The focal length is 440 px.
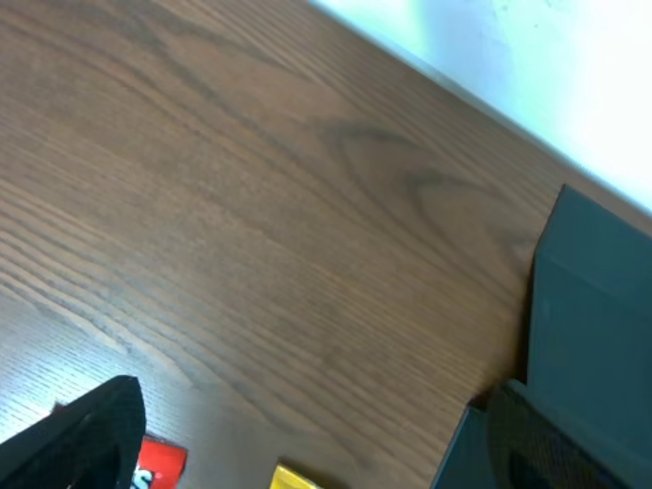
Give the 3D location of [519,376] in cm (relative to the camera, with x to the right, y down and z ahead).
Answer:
(18.6, 12.8, 43.0)

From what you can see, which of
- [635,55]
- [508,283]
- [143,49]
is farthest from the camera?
[508,283]

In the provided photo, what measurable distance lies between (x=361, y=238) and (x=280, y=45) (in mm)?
194

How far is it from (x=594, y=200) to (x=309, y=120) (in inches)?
12.05

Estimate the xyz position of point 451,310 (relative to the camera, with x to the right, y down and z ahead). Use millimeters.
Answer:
(118, 62, 420)

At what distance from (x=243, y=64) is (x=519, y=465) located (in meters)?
0.39

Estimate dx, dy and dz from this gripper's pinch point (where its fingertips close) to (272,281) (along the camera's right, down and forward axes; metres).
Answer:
(-0.043, -0.001, 0.293)

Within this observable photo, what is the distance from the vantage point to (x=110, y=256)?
36.2 centimetres

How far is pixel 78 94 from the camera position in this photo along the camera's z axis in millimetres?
366

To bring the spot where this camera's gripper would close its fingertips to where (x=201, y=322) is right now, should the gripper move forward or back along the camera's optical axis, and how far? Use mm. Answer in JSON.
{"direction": "forward", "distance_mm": 278}

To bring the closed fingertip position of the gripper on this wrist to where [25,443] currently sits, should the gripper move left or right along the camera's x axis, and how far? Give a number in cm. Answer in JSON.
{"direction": "left", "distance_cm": 4.0}

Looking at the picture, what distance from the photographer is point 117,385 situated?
86 millimetres

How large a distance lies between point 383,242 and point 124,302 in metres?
0.23

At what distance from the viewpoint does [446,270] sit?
0.42 meters

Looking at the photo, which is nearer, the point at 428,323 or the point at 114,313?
the point at 114,313

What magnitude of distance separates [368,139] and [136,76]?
21.4cm

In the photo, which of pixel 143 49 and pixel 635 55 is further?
pixel 143 49

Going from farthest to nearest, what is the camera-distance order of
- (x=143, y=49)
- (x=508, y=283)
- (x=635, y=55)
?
(x=508, y=283) > (x=143, y=49) > (x=635, y=55)

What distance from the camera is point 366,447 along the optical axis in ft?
1.29

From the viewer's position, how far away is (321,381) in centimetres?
39.0

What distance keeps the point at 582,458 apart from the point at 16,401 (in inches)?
15.96

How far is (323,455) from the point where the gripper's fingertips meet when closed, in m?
0.33

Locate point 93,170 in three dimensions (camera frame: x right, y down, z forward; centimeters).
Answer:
(-19.7, -6.2, 36.4)

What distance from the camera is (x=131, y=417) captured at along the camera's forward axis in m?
0.09

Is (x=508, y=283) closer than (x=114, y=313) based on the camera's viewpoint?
No

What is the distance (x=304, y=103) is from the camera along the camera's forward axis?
407mm

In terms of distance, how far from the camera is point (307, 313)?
0.39 meters
